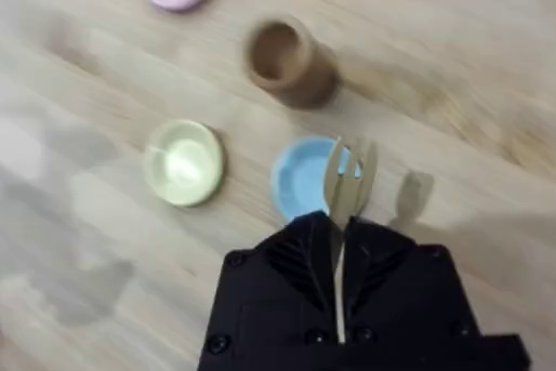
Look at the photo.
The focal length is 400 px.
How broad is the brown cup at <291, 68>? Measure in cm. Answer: Somewhere near 5.3 cm.
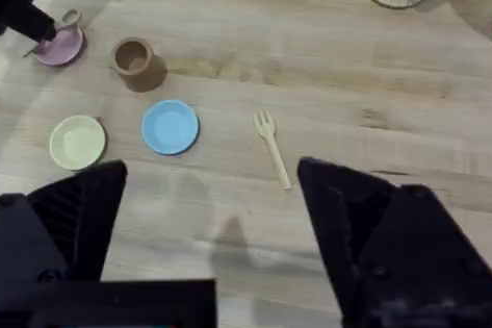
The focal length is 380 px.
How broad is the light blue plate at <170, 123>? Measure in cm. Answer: Somewhere near 7.7 cm.
